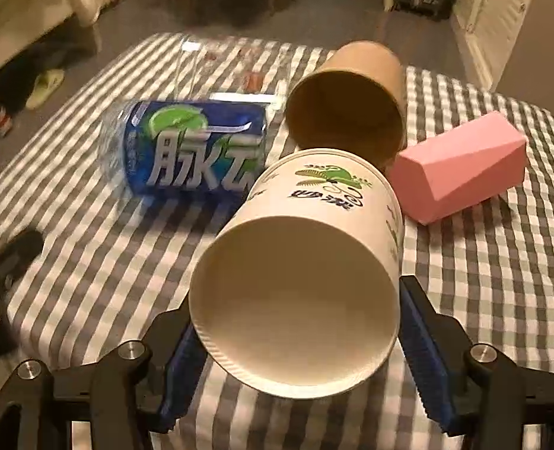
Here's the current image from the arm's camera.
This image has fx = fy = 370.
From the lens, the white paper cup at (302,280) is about 3.4 in away.
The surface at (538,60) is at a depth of 32.0 in.
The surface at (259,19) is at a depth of 63.3 in.
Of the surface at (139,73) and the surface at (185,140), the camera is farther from the surface at (139,73).
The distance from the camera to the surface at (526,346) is 7.3 in.
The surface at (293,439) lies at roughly 6.5 in from the camera.
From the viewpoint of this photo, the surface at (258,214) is 3.4 in away.
